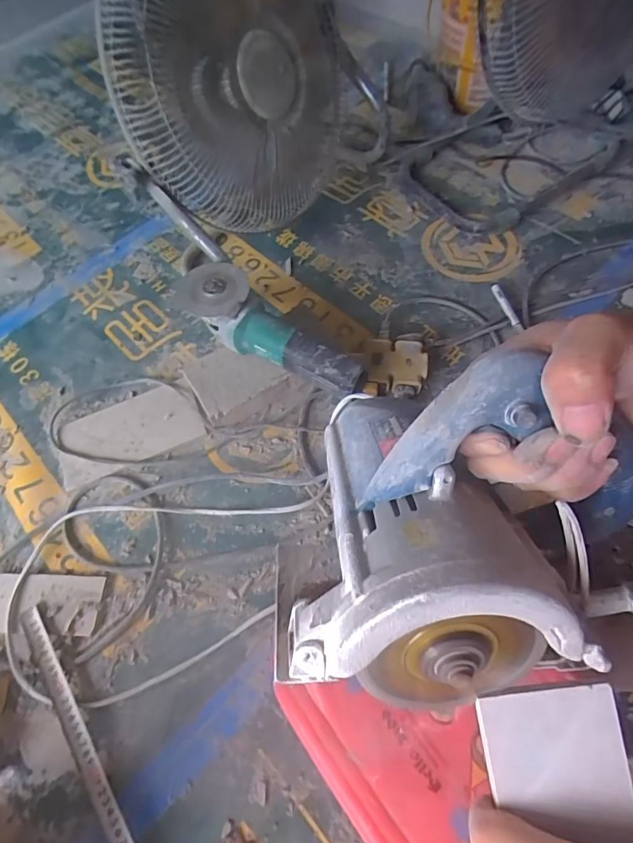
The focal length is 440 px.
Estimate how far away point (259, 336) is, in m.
0.57
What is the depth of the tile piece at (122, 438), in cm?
65.3
